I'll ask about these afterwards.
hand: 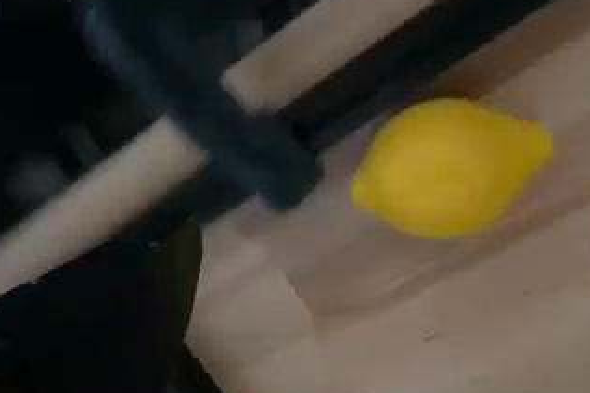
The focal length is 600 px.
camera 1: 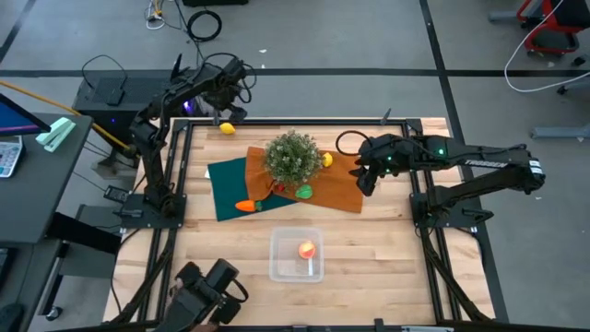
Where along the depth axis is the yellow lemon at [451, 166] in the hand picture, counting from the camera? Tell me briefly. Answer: The yellow lemon at [451, 166] in the hand picture is at a depth of 0.174 metres.
